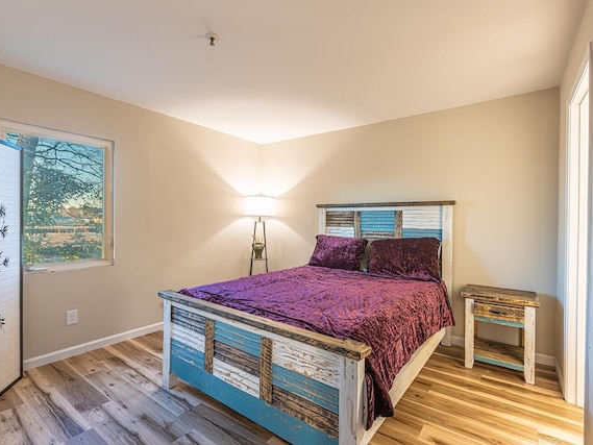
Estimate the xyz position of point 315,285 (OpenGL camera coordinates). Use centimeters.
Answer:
(16, -54, -256)

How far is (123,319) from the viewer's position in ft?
10.1

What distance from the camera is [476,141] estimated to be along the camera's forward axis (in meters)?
2.85

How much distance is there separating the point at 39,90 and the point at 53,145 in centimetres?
44

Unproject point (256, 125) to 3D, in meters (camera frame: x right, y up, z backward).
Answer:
(-0.48, 1.19, -3.70)

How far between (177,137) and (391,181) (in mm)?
2514

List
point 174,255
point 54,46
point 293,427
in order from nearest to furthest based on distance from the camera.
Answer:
point 293,427
point 54,46
point 174,255

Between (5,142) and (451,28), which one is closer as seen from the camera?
(451,28)

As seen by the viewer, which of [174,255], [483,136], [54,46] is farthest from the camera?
[174,255]

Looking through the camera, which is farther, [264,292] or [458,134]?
[458,134]

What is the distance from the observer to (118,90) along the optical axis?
2751 millimetres

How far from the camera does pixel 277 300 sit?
6.67ft

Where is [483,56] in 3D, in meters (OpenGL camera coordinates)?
(1.31, 1.16, -2.07)

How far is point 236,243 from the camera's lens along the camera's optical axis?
4.26 metres

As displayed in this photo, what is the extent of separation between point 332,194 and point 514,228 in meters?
1.97

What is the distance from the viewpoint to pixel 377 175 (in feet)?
11.5

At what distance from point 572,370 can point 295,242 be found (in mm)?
3022

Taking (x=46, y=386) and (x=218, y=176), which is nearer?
(x=46, y=386)

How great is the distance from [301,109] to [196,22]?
1506 mm

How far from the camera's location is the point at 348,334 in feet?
4.85

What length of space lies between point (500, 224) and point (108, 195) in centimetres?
374

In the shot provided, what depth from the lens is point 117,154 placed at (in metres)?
3.00

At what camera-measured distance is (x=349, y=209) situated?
363 centimetres
